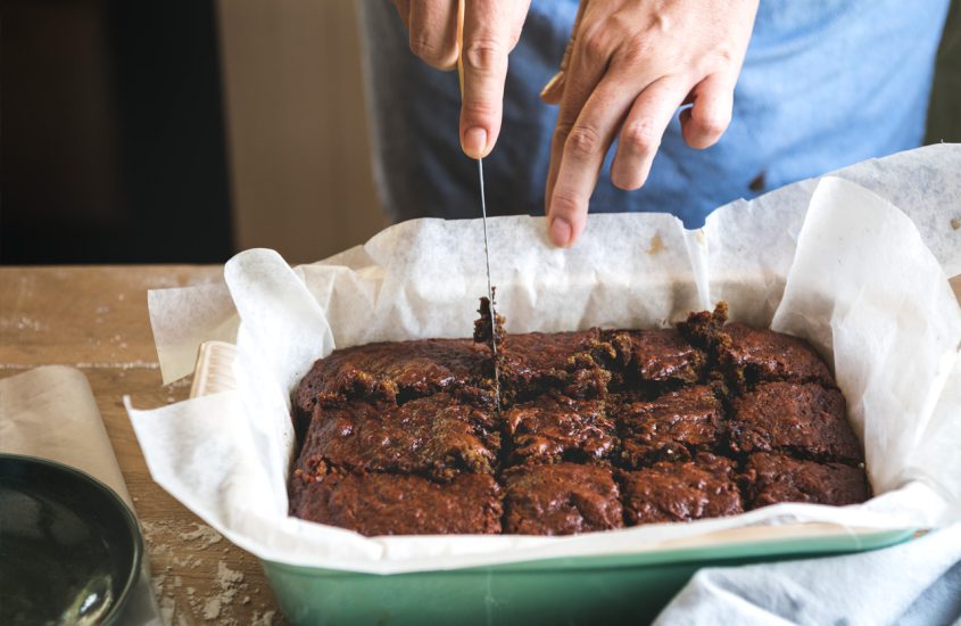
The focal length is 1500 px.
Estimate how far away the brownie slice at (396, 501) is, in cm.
62.6
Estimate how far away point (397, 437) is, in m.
0.665
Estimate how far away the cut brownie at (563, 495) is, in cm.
62.4
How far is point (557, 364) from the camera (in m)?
0.706
